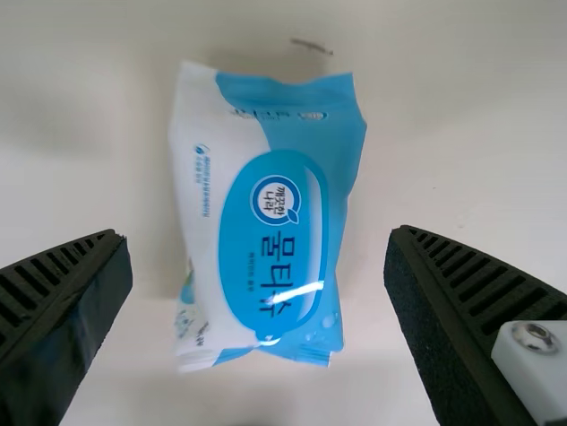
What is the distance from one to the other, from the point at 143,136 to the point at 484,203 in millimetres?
208

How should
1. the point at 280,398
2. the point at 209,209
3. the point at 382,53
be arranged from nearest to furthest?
the point at 209,209 → the point at 382,53 → the point at 280,398

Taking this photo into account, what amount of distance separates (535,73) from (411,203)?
0.346 ft

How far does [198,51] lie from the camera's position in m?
0.166

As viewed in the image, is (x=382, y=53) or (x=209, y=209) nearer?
(x=209, y=209)

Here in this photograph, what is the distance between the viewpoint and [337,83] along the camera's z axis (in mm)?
158

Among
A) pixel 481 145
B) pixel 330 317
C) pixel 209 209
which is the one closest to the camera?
pixel 209 209

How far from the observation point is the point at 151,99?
0.168m

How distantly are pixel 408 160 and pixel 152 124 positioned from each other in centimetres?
14.3

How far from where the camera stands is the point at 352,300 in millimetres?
225

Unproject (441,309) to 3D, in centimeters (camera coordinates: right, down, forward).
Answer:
(3.6, 2.2, 8.0)

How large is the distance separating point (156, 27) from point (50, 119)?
0.066 meters

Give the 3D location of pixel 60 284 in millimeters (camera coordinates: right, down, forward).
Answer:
(-55, 18, 86)

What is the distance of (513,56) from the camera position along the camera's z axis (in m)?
0.199

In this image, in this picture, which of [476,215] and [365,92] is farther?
[476,215]

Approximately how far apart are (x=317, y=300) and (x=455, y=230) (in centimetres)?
12.5

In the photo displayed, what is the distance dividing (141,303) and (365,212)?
139 millimetres

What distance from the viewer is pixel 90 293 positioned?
8.8 centimetres

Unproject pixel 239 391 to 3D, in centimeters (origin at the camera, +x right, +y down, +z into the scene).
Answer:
(-2.9, 11.6, 22.8)

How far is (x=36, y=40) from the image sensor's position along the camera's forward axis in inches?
5.98

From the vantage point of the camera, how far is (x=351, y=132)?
0.146 metres

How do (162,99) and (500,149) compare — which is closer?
(162,99)

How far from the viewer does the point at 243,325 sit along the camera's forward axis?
14.9cm
